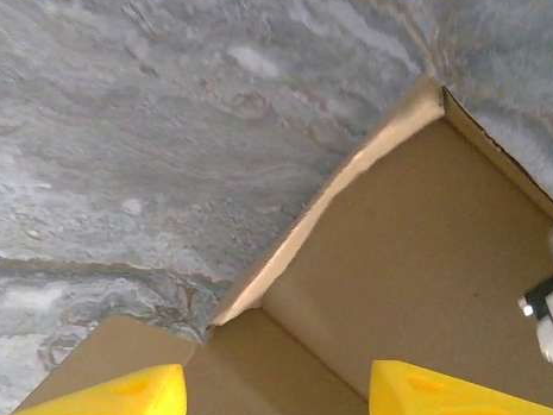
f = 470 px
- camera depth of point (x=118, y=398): 7 cm
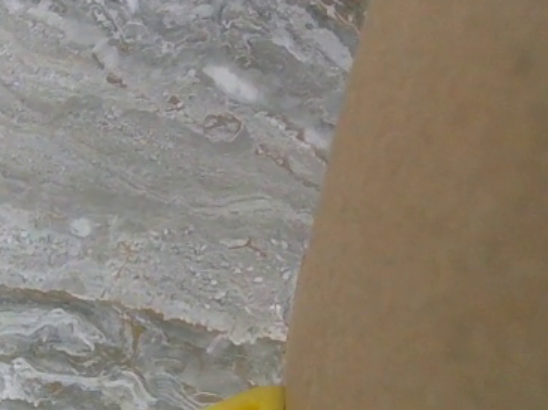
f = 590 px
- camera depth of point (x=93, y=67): 32 cm
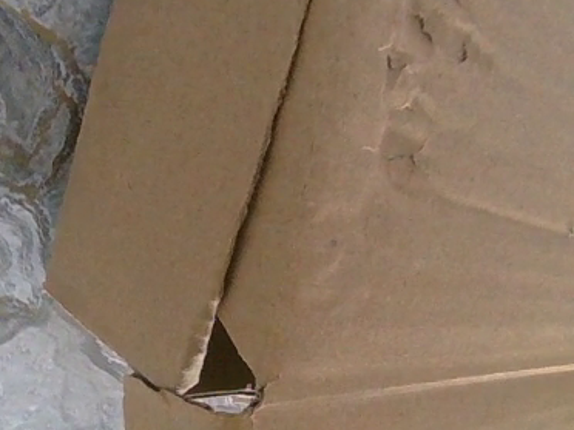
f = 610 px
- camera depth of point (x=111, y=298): 11 cm
